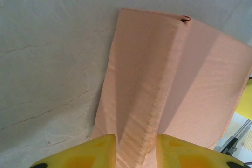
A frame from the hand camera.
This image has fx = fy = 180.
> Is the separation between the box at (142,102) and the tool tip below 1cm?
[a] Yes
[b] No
b
